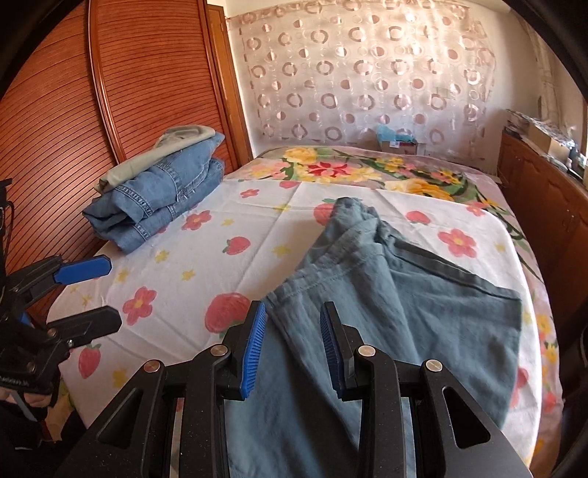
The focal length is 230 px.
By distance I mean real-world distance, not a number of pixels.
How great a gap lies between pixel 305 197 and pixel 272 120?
2.360 meters

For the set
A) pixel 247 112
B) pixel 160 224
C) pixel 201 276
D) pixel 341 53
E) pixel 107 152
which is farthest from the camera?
pixel 247 112

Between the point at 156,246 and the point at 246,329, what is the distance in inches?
11.77

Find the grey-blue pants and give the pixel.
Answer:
(411, 305)

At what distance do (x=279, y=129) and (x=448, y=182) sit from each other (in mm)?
1938

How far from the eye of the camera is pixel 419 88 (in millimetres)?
1503

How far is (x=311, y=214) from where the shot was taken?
0.344 m

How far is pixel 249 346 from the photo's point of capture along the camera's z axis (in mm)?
88

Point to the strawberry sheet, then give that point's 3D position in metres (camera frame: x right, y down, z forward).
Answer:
[257, 228], at (-0.043, -0.042, 0.335)

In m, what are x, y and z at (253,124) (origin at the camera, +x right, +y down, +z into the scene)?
(-0.383, -1.498, 2.377)

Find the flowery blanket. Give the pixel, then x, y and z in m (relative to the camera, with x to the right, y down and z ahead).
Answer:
[367, 169], at (0.392, -0.436, 1.085)

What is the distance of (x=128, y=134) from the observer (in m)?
0.745

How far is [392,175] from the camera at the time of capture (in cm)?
102.3

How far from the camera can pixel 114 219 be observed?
296 mm

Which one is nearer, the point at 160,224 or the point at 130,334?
the point at 130,334

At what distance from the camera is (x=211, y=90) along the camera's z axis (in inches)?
44.24

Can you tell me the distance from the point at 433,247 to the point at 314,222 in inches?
6.39

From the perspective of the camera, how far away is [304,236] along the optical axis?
30.6cm

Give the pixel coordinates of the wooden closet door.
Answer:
(74, 92)

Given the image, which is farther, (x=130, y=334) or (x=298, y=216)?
(x=298, y=216)

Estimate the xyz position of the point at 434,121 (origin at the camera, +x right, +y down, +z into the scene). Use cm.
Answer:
(133.2, -124.4, 163.5)
